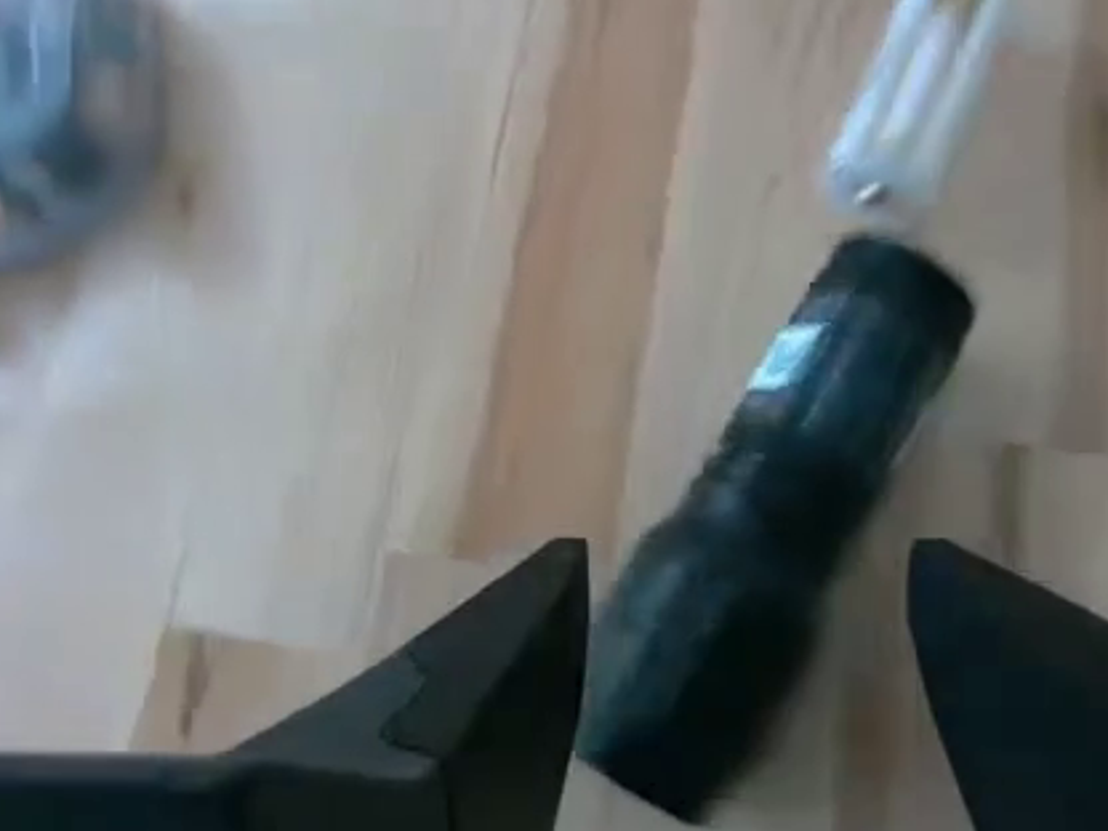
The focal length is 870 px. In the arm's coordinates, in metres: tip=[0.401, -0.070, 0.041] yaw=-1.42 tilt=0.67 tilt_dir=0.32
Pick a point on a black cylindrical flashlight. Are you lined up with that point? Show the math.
Black cylindrical flashlight: pixel (797, 507)
Going straight down, the gripper lands at: (751, 589)
Gap right in the image ≈ 0.008 m
Gap up in the image ≈ 0.012 m
Image right, in the arm's axes = (cos(yaw), sin(yaw)) = (cos(-1.42), sin(-1.42)) = (0.150, -0.989)
Image up, in the arm's axes = (-sin(yaw), cos(yaw)) = (0.989, 0.150)
Move = gap right × image right + gap up × image up = 0.008 × (0.150, -0.989) + 0.012 × (0.989, 0.150) = (0.013, -0.006) m
Target = tip + move = (0.401, -0.070) + (0.013, -0.006) = (0.414, -0.076) m
Length of the move = √(0.013² + (-0.006)²) = 0.014 m
Lined up (within 0.02 m)? 0.014 < 0.02, so yes
